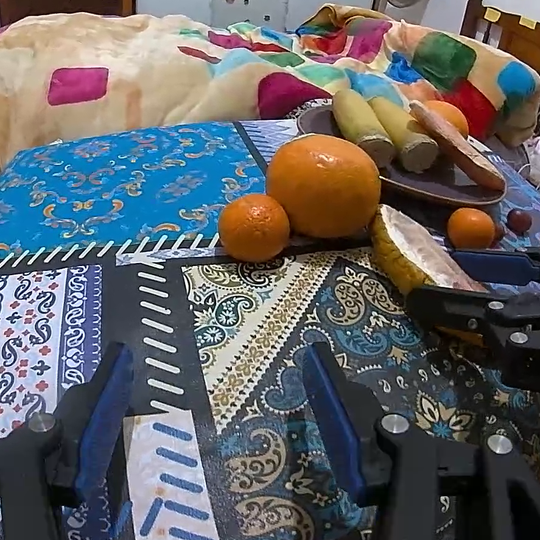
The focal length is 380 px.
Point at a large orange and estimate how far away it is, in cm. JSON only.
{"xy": [325, 180], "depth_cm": 18.3}
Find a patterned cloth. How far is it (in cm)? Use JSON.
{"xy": [51, 78], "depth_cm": 49.3}
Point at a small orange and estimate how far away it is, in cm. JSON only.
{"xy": [254, 224], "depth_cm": 18.3}
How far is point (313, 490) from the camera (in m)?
0.11
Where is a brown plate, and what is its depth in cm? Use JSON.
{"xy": [443, 182], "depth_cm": 27.1}
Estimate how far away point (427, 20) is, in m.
1.51
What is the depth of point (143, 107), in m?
0.48
